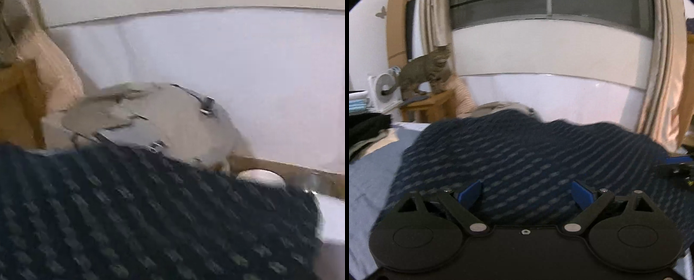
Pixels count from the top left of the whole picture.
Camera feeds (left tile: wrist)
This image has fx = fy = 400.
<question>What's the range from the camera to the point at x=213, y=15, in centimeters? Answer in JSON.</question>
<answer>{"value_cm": 107.5}</answer>
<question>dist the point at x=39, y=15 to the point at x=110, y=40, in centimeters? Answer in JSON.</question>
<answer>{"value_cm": 31.4}</answer>
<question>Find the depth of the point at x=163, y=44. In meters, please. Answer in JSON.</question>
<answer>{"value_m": 1.194}</answer>
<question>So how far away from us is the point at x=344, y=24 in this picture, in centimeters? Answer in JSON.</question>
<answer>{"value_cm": 91.2}</answer>
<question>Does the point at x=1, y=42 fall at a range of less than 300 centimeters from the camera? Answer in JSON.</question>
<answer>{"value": true}</answer>
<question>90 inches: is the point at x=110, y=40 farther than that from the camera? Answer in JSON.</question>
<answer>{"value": false}</answer>
